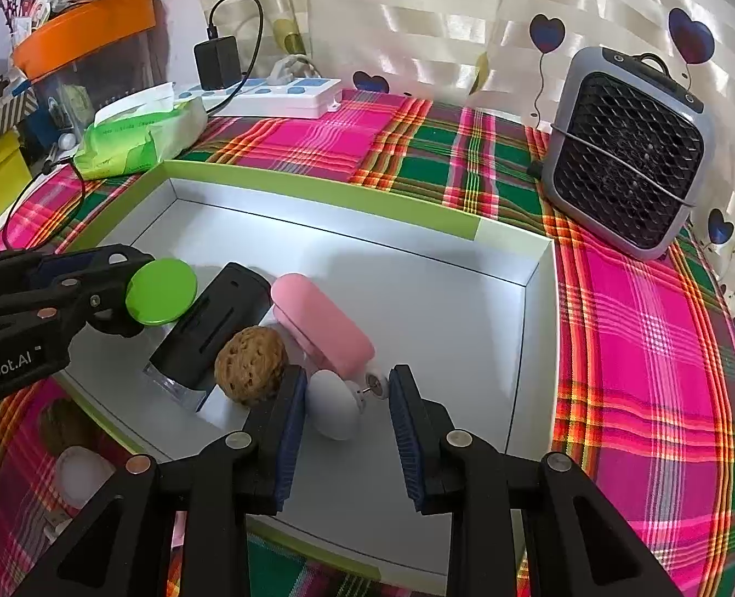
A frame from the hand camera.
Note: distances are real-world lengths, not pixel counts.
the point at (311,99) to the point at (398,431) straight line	311 millimeters.
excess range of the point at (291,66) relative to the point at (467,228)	166 millimeters.
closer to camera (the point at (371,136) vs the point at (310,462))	The point at (310,462).
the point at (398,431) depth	96 millimeters.
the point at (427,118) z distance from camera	317 millimeters.
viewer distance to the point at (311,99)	288 millimeters.
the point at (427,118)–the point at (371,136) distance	84 millimeters.
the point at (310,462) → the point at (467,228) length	123 millimeters.
